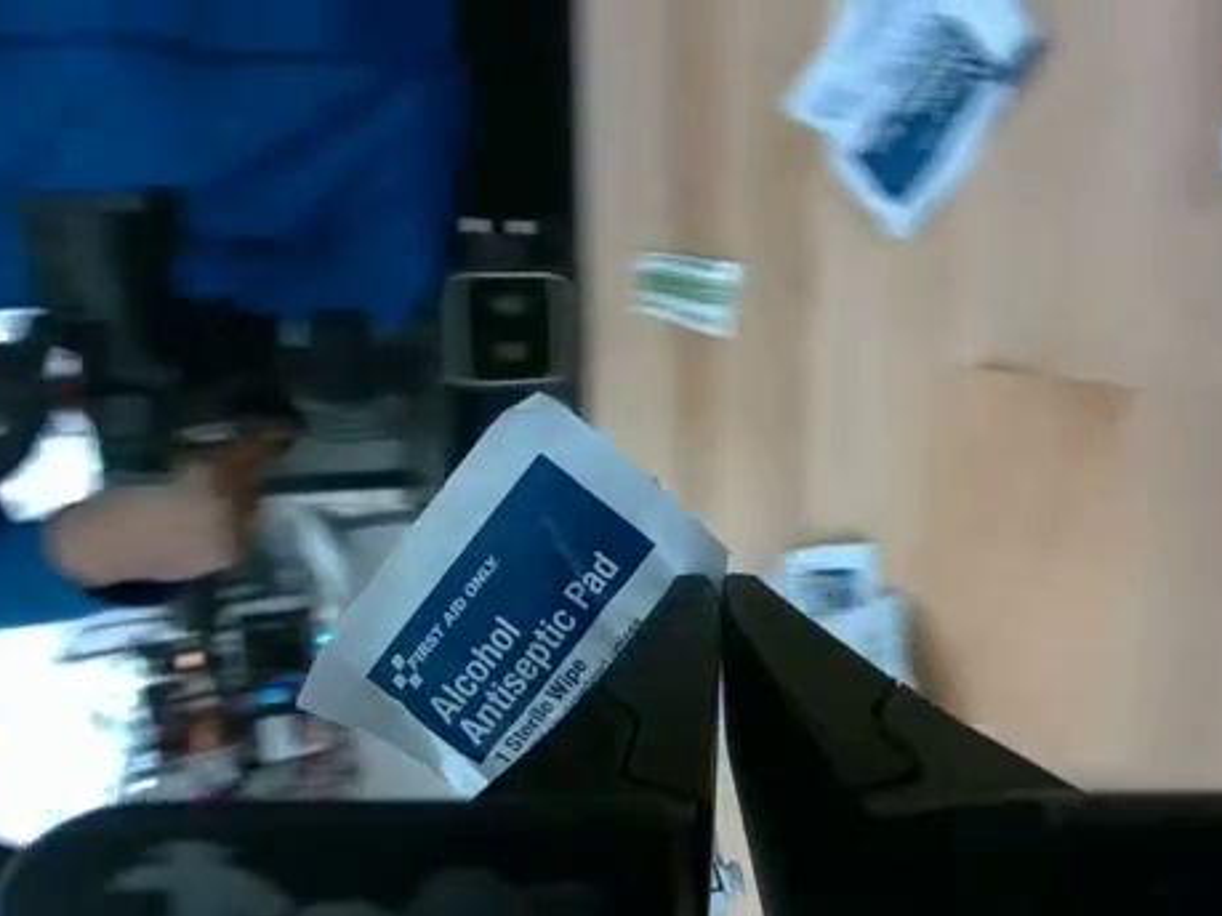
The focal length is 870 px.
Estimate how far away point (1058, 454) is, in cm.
18.8
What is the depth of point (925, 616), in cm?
23.3
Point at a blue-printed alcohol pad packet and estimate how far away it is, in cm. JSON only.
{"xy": [512, 595], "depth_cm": 12.2}
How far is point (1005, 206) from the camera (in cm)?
18.7
